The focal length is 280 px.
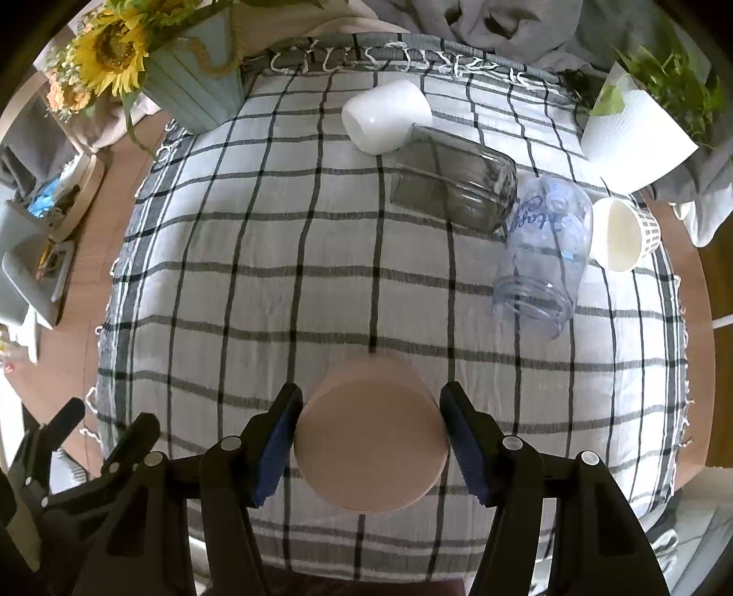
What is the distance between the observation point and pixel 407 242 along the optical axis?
0.736 feet

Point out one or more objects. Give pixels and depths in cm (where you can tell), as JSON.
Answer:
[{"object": "clear plastic jar", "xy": [545, 248]}, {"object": "sunflower pot", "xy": [193, 92]}, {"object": "checked cloth", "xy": [275, 284], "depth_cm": 21.9}, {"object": "small white cup", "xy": [621, 234]}, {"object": "dark glass jar", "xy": [454, 184]}, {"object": "pink cup", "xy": [371, 452], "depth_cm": 8.8}]

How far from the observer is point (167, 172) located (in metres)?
0.257

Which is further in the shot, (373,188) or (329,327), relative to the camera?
(373,188)

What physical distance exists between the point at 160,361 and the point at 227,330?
8.3 cm

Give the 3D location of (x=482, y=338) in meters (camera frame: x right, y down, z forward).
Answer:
(0.087, 0.018, 0.206)

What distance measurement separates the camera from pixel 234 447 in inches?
2.73

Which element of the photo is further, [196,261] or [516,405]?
[196,261]

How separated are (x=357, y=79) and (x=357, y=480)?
1.378ft

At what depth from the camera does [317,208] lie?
0.766 feet

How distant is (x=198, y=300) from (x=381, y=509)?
221mm

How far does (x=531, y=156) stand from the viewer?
0.248 meters

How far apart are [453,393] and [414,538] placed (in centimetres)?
16.5

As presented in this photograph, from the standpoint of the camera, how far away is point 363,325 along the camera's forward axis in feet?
0.691

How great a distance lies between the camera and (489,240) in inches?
8.81

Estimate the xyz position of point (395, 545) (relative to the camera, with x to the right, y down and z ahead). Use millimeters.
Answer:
(20, 184, 170)

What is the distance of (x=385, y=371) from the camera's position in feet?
0.339

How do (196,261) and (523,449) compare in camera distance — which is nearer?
(523,449)
